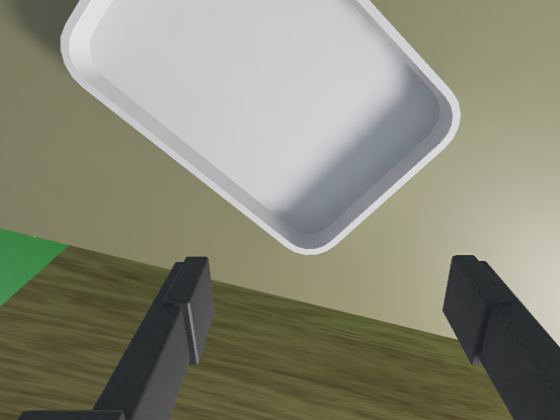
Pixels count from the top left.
The spot at (368, 102) lies ahead of the gripper tips, along the gripper axis, by 17.2 cm.
Aiming the tool tip at the tray located at (262, 80) without moving forward requires 3.8 cm left and 5.3 cm up.
From the look of it, the tray located at (262, 80) is 26.5 cm from the camera.
Distance from the claw tips to the spot at (78, 152) is estimated at 26.2 cm.
To face the spot at (368, 102) head-on, the arm should shift in its camera frame up.
From the hand's current position, the spot at (368, 102) is to the right.
